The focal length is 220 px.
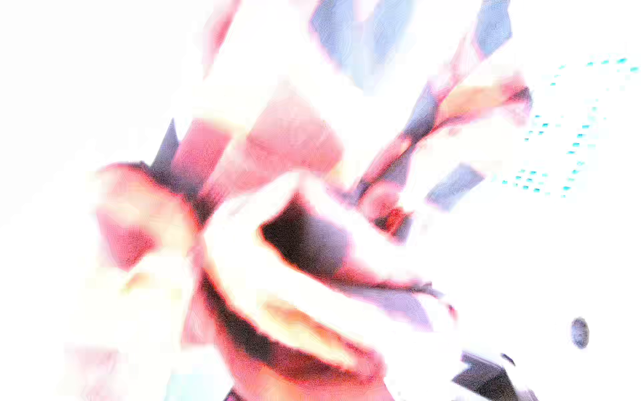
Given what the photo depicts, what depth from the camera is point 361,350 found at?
7.5 cm

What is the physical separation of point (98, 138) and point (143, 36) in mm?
33

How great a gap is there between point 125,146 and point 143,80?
0.070 ft

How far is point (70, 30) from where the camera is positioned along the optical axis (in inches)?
2.47

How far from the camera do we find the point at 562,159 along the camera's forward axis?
0.299 meters

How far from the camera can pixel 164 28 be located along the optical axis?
0.072 m

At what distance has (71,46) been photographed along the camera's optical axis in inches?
2.51

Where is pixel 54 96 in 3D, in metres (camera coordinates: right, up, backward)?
(-0.075, 0.031, -0.065)

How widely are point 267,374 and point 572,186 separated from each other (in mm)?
421

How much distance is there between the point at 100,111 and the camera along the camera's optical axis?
0.071 m

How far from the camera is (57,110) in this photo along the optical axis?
66mm

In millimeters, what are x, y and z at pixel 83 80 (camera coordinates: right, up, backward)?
(-69, 36, -67)

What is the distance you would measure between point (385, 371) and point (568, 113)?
1.401 ft

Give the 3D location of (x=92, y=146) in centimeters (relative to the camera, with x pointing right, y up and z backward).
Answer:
(-7.1, 1.9, -7.3)

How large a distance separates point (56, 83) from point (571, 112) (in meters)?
0.486

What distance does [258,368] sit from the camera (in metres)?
0.071

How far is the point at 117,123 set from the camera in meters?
0.074
